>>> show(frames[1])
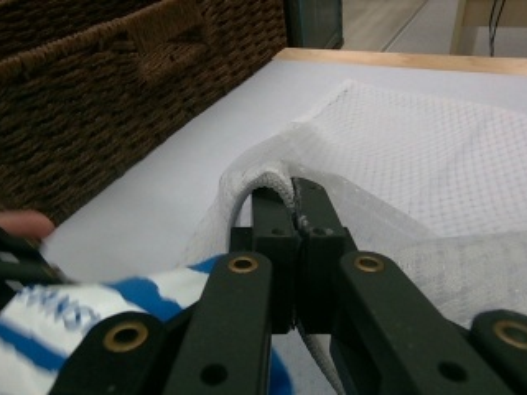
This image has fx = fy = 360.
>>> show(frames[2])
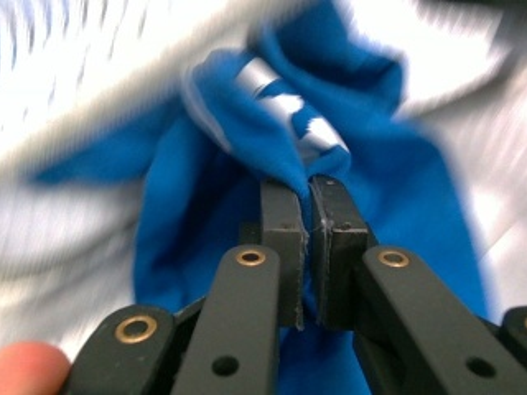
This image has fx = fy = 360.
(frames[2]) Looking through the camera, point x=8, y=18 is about 16.5 centimetres away.
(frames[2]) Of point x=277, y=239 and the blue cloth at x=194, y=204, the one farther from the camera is the blue cloth at x=194, y=204.
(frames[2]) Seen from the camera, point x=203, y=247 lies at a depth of 12.3 centimetres.
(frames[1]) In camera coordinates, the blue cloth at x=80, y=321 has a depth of 10.2 centimetres.
